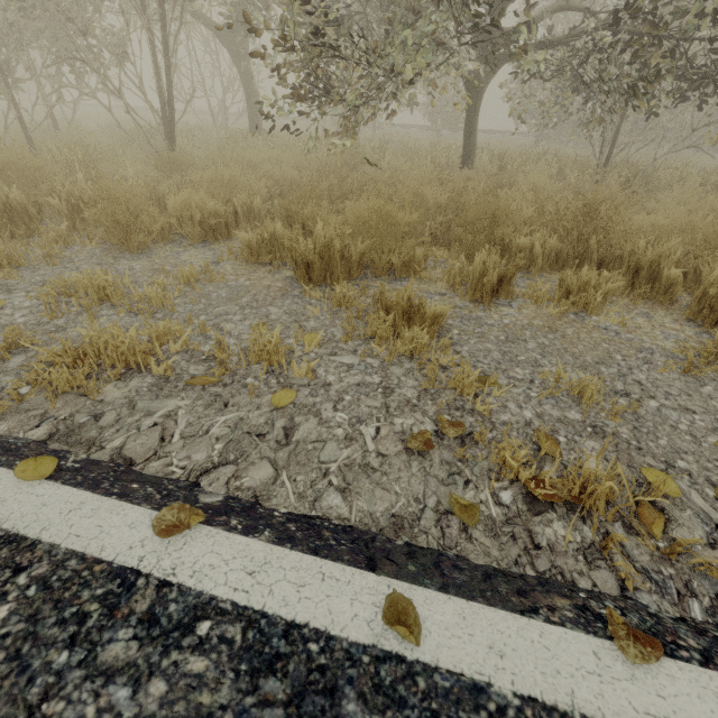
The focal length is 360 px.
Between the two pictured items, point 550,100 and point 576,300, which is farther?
point 550,100

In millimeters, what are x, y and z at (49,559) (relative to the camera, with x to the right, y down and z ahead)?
(-806, 522, 936)

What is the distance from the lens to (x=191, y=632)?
0.82m

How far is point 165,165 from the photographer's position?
5.72 m

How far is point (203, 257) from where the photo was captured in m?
3.30

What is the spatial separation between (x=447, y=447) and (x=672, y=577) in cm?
78

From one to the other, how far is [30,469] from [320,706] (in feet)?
3.71

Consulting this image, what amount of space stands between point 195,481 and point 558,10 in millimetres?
9372

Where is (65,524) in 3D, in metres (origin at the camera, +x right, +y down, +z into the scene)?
(-0.83, 0.47, 1.02)

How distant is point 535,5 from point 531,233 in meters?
2.32

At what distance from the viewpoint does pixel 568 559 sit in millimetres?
1137

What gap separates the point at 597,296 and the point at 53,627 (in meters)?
3.32

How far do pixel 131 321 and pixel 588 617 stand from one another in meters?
2.61

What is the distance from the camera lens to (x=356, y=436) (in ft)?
5.04

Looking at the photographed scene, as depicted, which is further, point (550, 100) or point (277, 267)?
point (550, 100)

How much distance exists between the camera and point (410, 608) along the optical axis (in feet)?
2.88

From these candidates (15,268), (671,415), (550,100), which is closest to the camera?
(671,415)

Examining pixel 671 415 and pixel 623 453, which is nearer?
pixel 623 453

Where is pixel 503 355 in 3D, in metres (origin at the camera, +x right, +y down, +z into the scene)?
(0.88, -0.02, 2.18)

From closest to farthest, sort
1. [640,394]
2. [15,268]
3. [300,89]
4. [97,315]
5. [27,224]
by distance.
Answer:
1. [640,394]
2. [97,315]
3. [15,268]
4. [27,224]
5. [300,89]

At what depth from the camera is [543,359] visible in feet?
7.11

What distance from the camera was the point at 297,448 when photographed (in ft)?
4.81

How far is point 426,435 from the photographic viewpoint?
1.52 m
